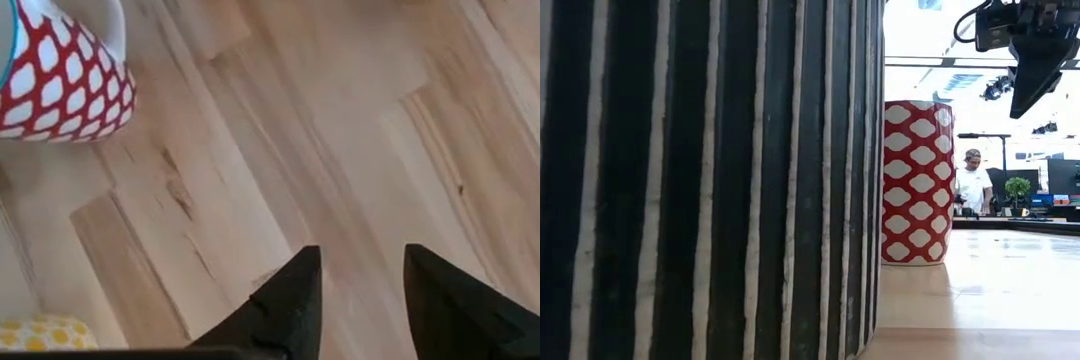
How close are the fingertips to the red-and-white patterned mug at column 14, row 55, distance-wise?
18.2 centimetres
